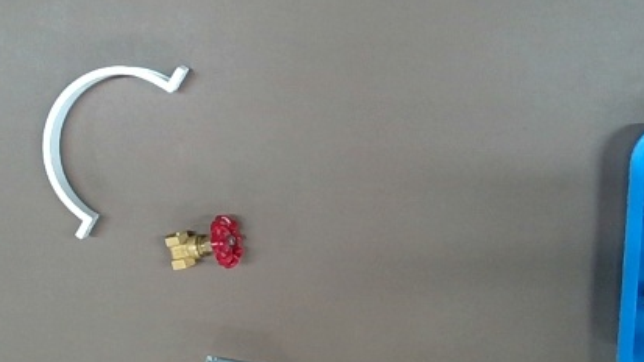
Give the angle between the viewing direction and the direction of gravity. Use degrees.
7
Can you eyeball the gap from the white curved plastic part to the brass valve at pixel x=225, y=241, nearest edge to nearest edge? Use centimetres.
7.0
